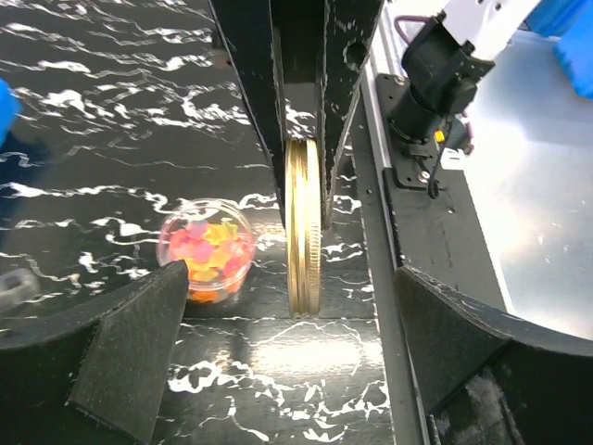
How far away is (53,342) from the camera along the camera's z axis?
69mm

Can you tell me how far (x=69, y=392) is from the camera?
0.244 feet

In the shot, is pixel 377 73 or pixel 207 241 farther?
pixel 377 73

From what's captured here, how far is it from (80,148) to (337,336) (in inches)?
13.45

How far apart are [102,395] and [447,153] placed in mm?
512

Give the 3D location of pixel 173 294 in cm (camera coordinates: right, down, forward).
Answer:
(-4.7, 2.6, 13.6)

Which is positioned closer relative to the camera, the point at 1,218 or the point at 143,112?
the point at 1,218

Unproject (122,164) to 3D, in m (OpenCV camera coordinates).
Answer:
(-0.192, -0.067, 0.395)

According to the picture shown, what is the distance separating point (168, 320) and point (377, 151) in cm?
40.9

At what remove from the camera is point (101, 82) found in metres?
0.437

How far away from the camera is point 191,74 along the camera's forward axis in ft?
1.553

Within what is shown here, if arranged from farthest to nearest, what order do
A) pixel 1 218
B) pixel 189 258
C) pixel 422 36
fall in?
pixel 422 36
pixel 1 218
pixel 189 258

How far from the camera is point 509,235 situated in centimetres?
46.3

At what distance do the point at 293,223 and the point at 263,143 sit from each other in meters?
0.039

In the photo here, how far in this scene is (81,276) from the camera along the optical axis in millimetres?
335

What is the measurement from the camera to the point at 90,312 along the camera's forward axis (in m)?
0.089

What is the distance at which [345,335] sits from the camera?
364 millimetres

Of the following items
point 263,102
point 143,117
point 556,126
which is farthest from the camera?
point 556,126

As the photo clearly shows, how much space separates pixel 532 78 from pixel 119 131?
2.227 ft

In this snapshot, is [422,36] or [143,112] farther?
[143,112]

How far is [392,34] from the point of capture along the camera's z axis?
1.986ft

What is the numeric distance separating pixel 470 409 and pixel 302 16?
146mm

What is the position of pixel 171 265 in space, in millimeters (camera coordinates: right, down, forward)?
(-48, 15, 137)
